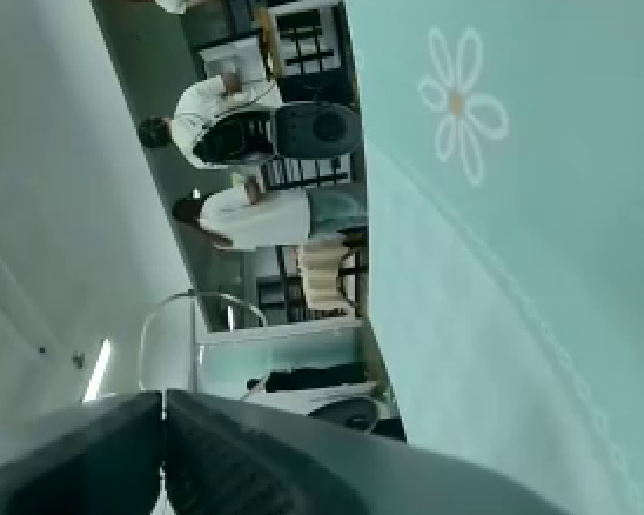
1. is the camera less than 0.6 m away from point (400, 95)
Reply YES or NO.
YES
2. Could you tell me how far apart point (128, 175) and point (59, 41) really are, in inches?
Around 61.8 in.
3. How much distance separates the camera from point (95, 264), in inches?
It's 151.3 in away.
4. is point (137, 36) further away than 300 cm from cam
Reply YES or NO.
YES
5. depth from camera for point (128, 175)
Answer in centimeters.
Maybe 329.0 cm.
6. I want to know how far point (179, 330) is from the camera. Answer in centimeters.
Approximately 463.8 cm.
